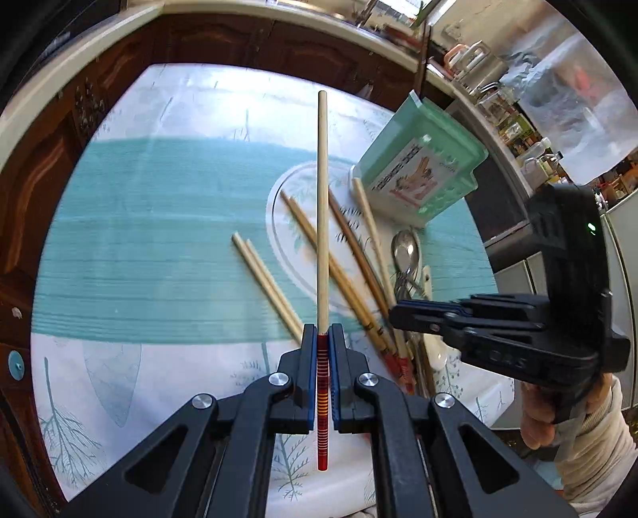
I'm trying to figure out if the spot at pixel x=261, y=372 or the spot at pixel x=361, y=377 is closer to the camera. Which? Answer: It's the spot at pixel x=361, y=377.
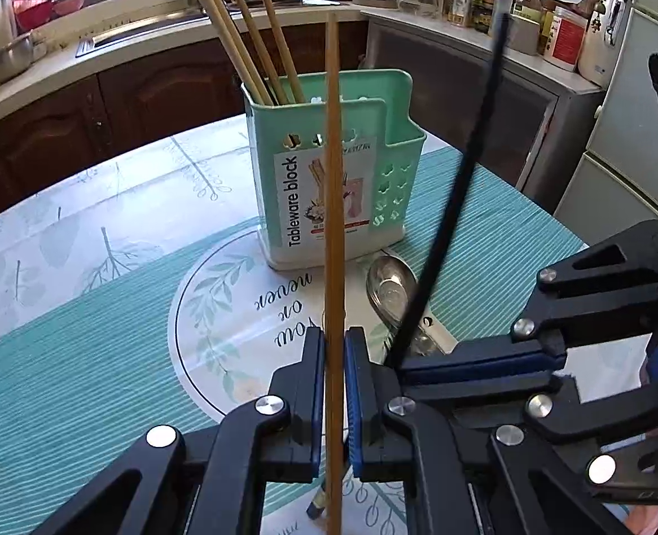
I'm trying to figure out if the spot at pixel x=345, y=145 or the spot at pixel x=530, y=180 is closer to the camera. Which? Answer: It's the spot at pixel x=345, y=145.
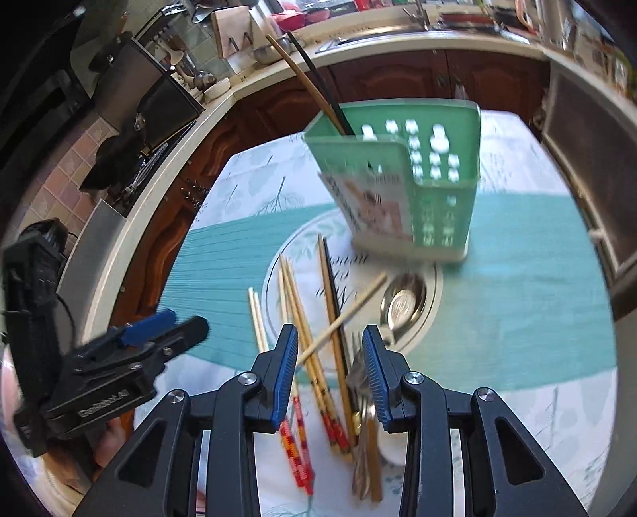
I'm trying to figure out if the spot at pixel x=272, y=105 or the spot at pixel x=362, y=114 is closer to the camera. Which? Answer: It's the spot at pixel x=362, y=114.
